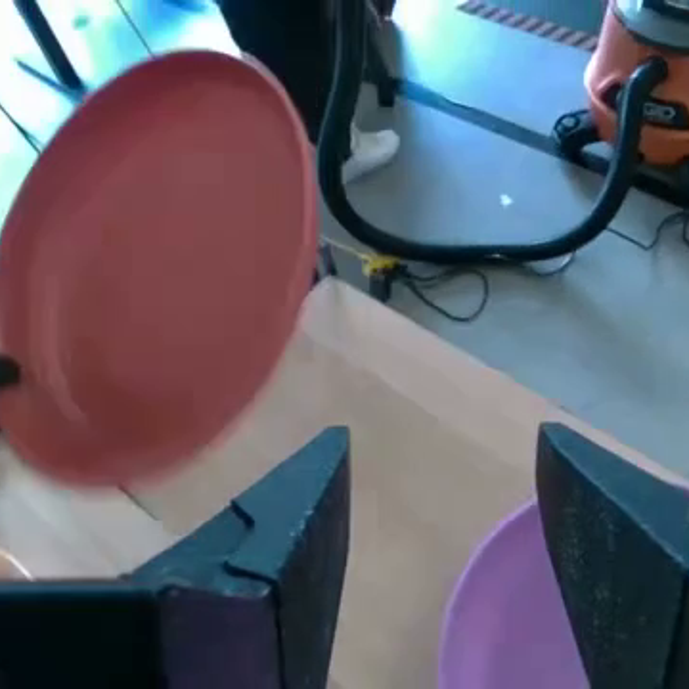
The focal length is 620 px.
Q1. To grab the plate at (154,265), do I steer left or right? Reply in plain English.
A1. Left, as far as I can tell.

Q2. How far does the hand need to go straight ahead to be even with the plate at (154,265)? Reply in plain English.
A2. I'd say 185 millimetres.

